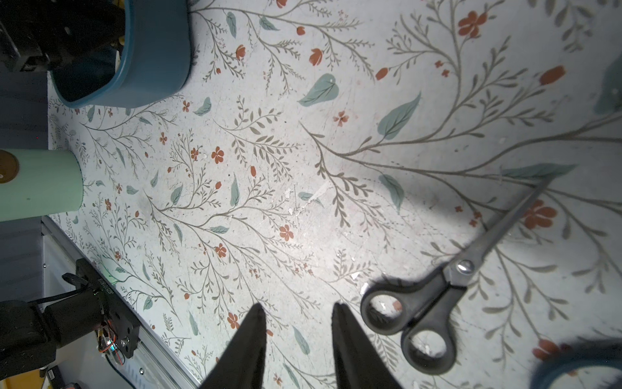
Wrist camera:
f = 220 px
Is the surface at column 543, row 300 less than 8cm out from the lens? no
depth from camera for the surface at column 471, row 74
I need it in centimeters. 12.8cm
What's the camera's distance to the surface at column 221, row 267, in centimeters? 24.0cm
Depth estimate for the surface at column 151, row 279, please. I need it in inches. 12.1in
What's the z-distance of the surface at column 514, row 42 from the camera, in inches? 4.7in
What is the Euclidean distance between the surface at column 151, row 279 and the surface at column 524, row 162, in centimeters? 40.6cm
